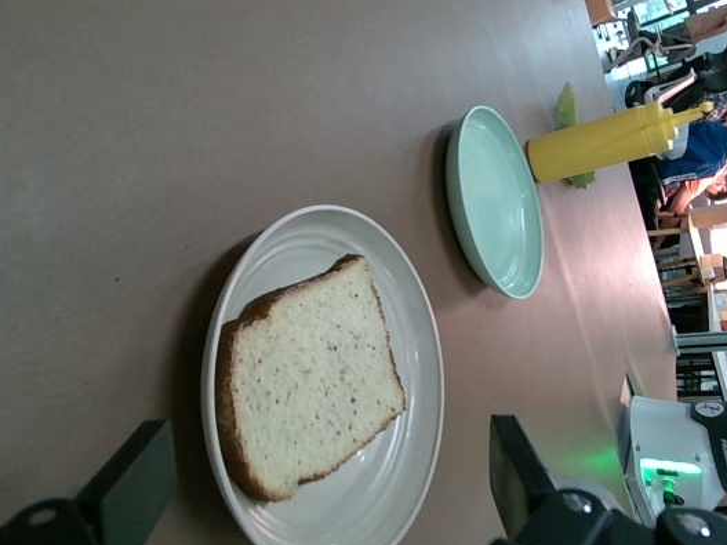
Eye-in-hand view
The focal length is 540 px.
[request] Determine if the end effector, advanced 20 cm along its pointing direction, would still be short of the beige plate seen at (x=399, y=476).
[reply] no
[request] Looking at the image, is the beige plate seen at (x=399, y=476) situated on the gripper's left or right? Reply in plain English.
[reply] Right for the beige plate seen at (x=399, y=476).
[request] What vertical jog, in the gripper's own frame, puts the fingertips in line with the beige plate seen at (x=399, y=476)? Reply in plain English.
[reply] Nudge it 11.7 cm down.
